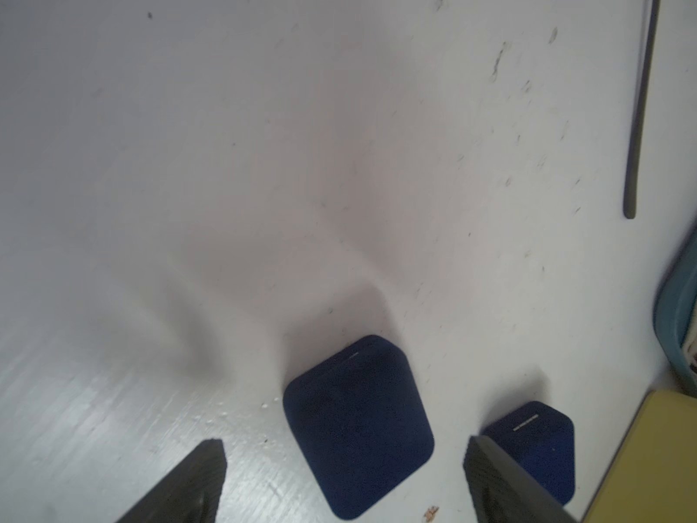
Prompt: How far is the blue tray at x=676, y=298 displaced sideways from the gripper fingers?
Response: Right by 26.0 centimeters

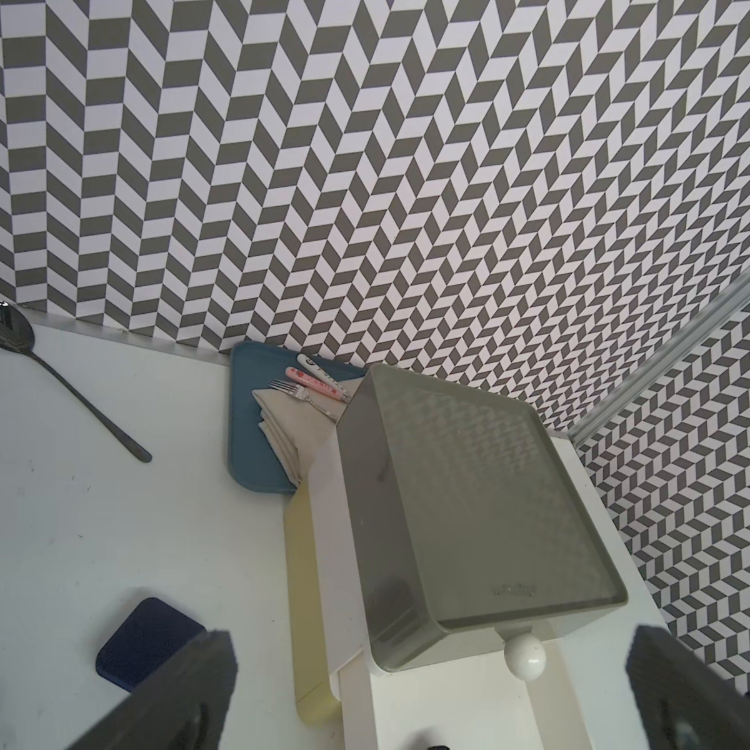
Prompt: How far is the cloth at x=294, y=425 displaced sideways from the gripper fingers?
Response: Left by 13.4 centimeters

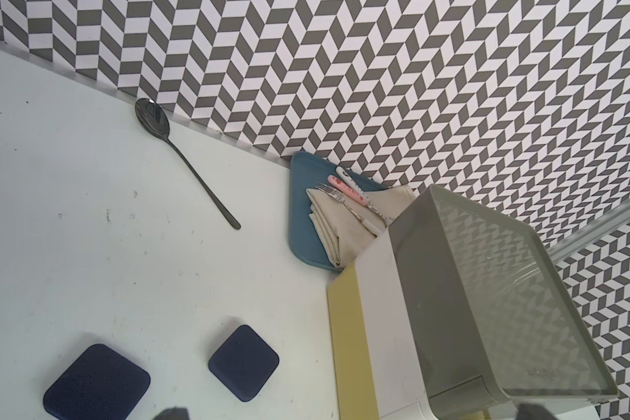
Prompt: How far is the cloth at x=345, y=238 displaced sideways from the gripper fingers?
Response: Right by 1.6 centimeters

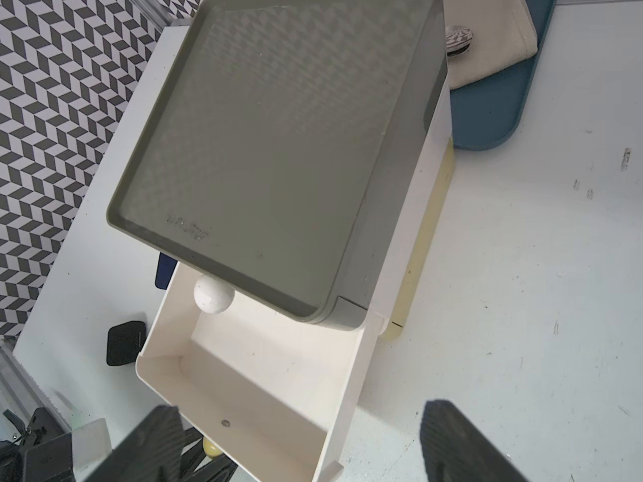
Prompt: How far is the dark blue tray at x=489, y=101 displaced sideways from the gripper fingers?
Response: Right by 22.4 centimeters

